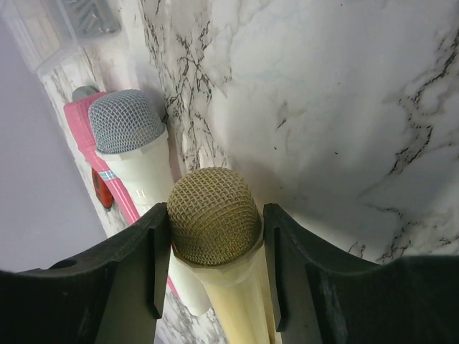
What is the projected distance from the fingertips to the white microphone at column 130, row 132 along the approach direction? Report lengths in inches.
2.0
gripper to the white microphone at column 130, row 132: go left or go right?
left
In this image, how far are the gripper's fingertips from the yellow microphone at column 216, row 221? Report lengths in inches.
0.8
